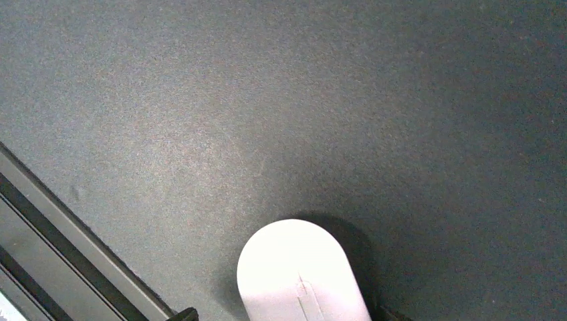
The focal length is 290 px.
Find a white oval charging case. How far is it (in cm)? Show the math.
Location: (298, 287)
Edge pixels: (237, 270), (351, 270)
Size in pixels = 351 - 237 = 114 px
True size ~ 4.0 cm
Depth = focal length * true size / size in pixels = 290 * 4.0 / 114 = 10.2 cm
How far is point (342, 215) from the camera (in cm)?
10.6
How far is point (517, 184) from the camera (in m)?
0.094
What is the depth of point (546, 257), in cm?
9.4
